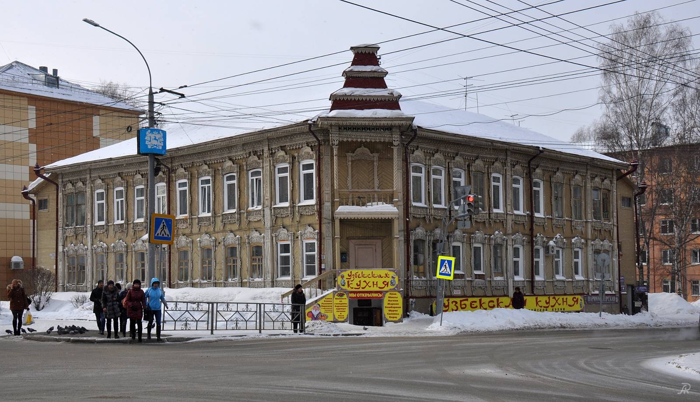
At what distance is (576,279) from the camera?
43.8 metres

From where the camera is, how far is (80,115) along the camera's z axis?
193 feet

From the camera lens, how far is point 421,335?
27453 mm

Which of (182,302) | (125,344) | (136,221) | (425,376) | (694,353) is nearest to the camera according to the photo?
(425,376)

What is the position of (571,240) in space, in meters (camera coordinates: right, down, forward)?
(11.34, 2.02, 43.75)

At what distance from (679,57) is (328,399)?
40401 millimetres

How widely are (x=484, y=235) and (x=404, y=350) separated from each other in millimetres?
20210

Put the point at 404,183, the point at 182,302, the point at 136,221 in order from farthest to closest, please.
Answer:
the point at 136,221 → the point at 404,183 → the point at 182,302

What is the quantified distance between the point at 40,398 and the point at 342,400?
388cm

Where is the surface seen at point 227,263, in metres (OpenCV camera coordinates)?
(-5.60, 2.85, 38.91)

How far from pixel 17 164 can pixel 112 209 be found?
14720 millimetres

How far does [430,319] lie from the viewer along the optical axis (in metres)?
33.1

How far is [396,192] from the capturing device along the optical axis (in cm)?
3431

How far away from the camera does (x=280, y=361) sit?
1650 cm

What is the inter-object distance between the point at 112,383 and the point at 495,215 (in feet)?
95.7

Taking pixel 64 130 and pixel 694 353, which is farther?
pixel 64 130

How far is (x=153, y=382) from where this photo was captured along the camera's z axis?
12750mm

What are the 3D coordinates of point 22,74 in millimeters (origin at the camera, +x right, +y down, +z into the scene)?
(-23332, -9028, 60719)

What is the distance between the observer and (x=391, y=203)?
3447 centimetres

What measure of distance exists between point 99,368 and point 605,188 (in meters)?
36.3

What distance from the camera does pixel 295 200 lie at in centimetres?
3594

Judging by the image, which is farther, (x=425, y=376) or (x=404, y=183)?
(x=404, y=183)

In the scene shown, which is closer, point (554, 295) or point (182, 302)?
point (182, 302)
